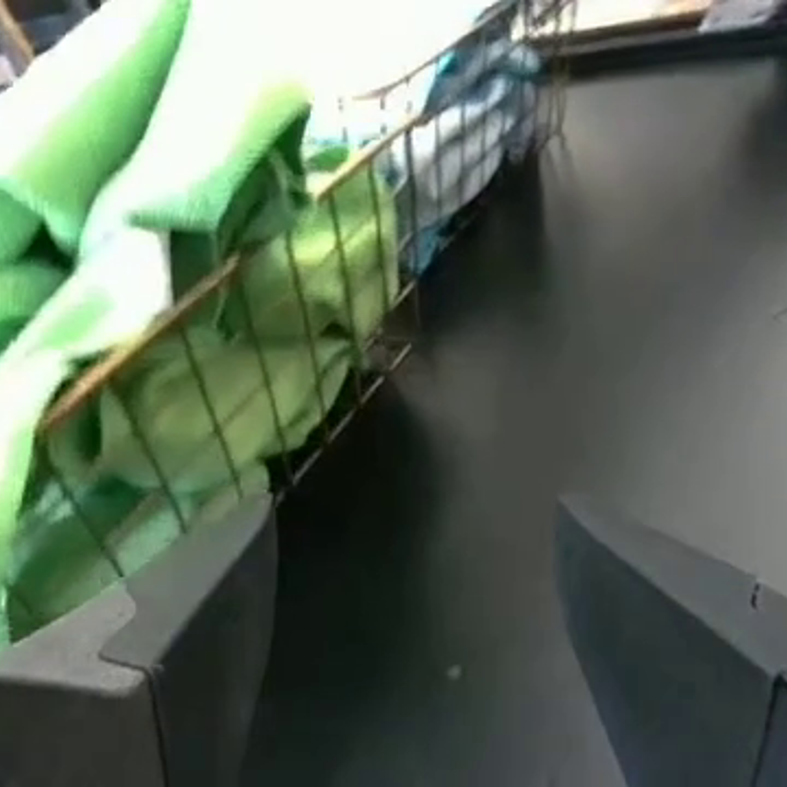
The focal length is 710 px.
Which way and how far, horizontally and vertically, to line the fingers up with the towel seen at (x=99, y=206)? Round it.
Adjust 3 inches left and 2 inches up.

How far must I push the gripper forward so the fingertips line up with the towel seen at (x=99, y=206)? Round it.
The towel seen at (x=99, y=206): 5 inches.

